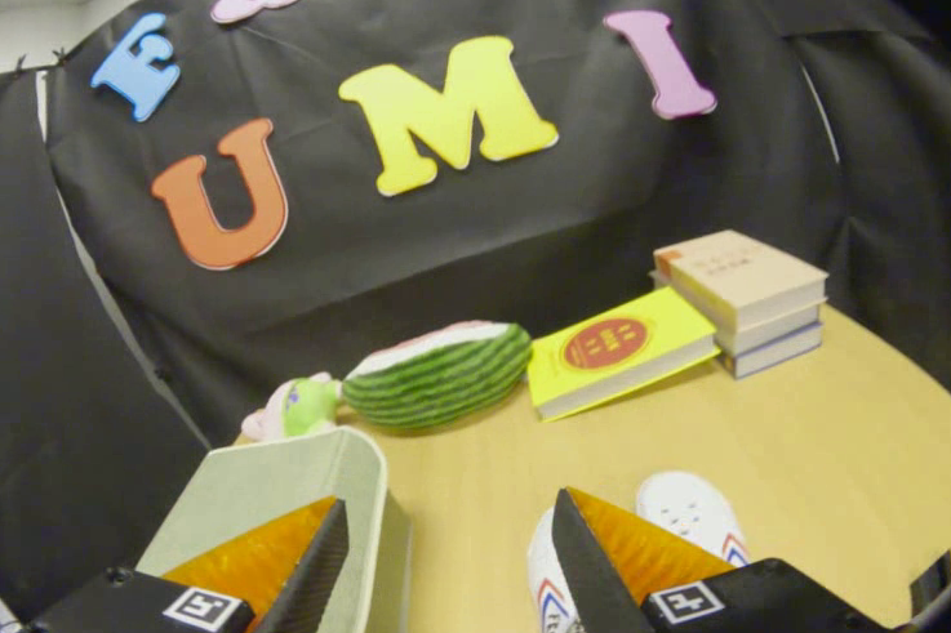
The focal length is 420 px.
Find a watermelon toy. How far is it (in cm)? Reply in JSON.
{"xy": [440, 373], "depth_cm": 56.8}
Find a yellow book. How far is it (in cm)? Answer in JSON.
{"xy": [621, 350], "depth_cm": 55.7}
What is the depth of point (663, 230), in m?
0.720
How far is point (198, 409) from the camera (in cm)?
93.5
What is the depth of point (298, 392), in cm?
62.3
